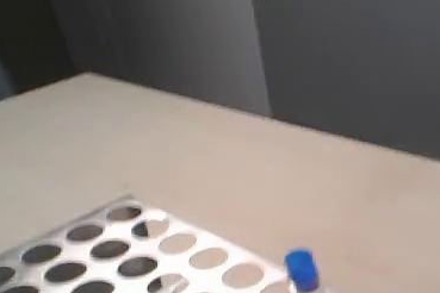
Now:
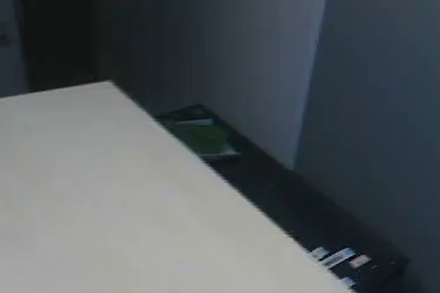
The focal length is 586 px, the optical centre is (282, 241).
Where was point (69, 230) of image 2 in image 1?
[75, 145]
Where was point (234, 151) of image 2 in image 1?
hidden
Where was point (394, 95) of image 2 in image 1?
[329, 8]
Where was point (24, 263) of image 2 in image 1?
[44, 168]
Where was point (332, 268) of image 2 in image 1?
hidden
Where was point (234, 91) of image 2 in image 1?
[208, 73]
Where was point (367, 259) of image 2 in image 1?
hidden
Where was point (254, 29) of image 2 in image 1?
[208, 9]
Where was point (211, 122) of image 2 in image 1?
hidden
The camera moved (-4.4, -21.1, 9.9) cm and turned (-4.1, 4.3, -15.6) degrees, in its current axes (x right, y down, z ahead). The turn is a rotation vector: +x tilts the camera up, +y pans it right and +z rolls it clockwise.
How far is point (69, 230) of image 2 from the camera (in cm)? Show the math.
In image 1: (75, 145)
Lens distortion: small
Corrected for the turn = (75, 145) rotated by (4.1, -4.3, 15.6) degrees = (62, 37)
Disparity in y = 37 − 230 = -193 px
Pixels from centre = 37 − 241 = -204 px
Depth = (focal length × move down − pixels from centre × move ahead) ÷ disparity = (586 × (-21.1) − (-204) × 9.9) ÷ (-193) = (-12364.6 − (-2019.6)) ÷ (-193) = -10345 ÷ (-193) = 53.6 cm
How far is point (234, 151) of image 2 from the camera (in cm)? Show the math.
In image 1: hidden, so can't triangulate
Depth by eye ≈ 108.4 cm
